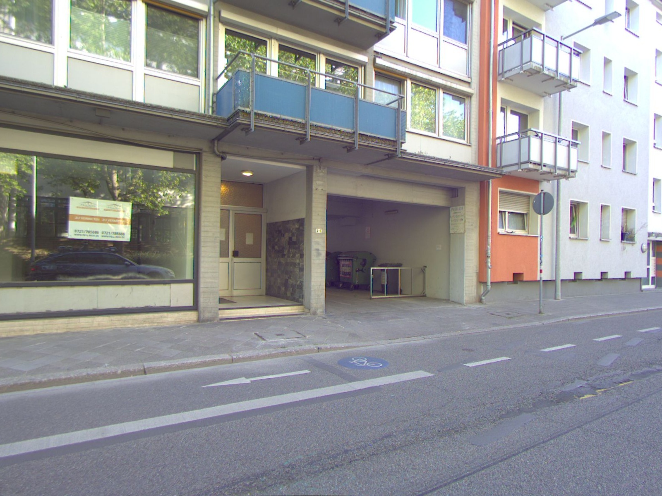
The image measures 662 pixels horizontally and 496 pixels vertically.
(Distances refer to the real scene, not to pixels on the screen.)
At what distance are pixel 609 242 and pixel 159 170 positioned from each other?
17.1 meters

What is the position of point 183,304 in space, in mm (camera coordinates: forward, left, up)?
(7914, 2919, -1068)

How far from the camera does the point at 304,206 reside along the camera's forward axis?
960cm

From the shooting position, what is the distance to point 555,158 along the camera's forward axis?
41.6 feet

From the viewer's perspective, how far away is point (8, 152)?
6681 mm

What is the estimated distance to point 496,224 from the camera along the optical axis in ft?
44.5

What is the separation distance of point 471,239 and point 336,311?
5.29m

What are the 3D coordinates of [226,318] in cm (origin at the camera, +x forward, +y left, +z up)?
(823, 214, -139)

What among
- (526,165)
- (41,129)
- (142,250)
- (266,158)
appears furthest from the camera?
(142,250)

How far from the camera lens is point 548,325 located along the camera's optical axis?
361 inches

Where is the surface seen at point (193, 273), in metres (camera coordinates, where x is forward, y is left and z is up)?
(8.05, 2.78, -0.49)

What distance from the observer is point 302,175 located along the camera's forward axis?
31.7 ft

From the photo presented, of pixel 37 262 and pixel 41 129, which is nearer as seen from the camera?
pixel 41 129

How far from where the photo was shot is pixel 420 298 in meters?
12.3

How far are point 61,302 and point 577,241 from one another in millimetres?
16282

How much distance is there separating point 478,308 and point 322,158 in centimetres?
573

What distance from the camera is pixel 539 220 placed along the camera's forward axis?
14160 mm

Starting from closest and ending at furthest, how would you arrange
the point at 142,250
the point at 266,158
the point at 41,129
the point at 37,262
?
1. the point at 41,129
2. the point at 266,158
3. the point at 142,250
4. the point at 37,262

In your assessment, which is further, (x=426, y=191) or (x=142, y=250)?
(x=142, y=250)

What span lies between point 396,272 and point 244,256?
4.95 m

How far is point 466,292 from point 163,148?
9196 millimetres

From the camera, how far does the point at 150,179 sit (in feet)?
29.8

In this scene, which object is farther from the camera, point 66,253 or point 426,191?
point 66,253
